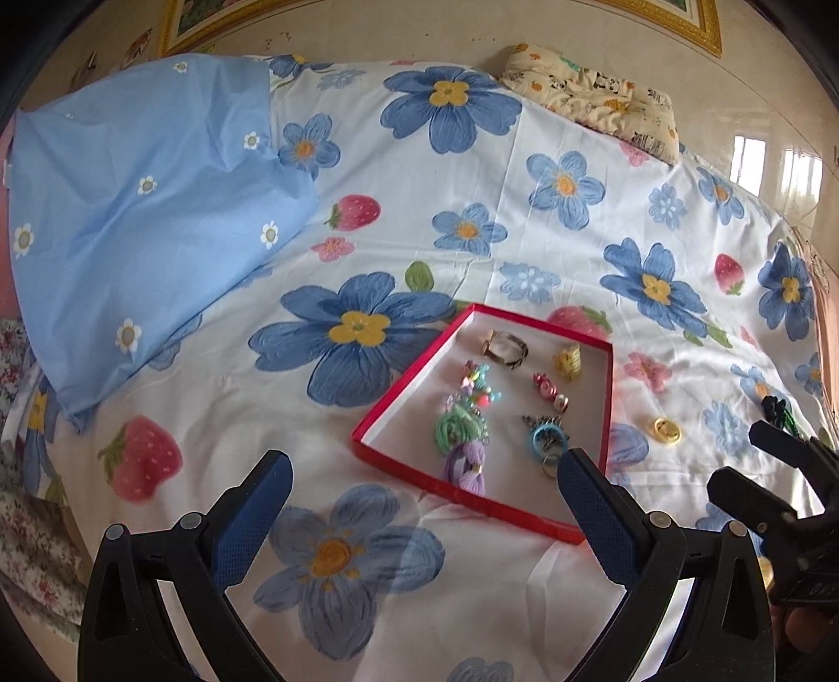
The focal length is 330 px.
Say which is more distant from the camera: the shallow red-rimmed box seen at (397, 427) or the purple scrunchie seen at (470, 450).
shallow red-rimmed box
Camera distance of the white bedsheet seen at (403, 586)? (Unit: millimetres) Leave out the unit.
171
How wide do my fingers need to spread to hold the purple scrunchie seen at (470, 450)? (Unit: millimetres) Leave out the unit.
33
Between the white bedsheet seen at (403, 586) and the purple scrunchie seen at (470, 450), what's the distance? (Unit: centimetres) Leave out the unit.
13.1
